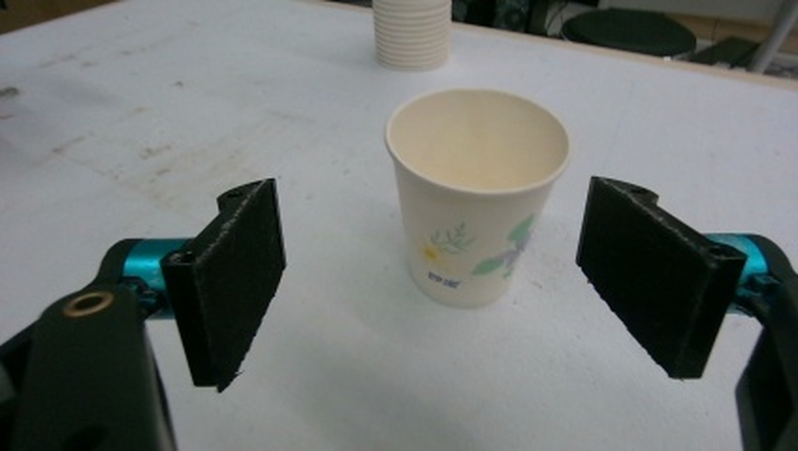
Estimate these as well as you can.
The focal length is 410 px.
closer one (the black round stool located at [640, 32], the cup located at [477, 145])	cup
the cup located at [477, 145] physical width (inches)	2.3
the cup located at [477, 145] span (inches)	3.7
